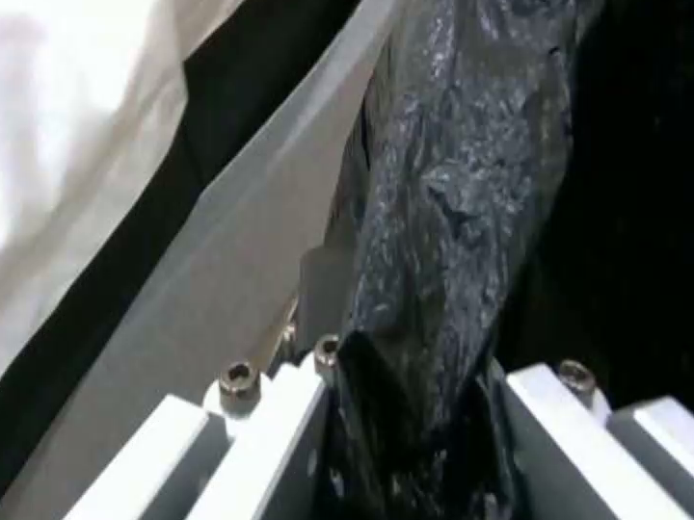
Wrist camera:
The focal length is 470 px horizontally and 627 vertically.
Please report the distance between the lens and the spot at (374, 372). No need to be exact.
The spot at (374, 372) sits about 10 cm away.

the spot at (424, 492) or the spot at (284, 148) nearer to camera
It's the spot at (424, 492).

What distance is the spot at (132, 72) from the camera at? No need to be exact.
Close to 31 cm.

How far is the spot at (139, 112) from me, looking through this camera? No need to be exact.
33 cm from the camera.

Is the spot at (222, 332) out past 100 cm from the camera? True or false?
False.

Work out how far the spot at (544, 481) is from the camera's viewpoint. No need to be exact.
8 cm, roughly.

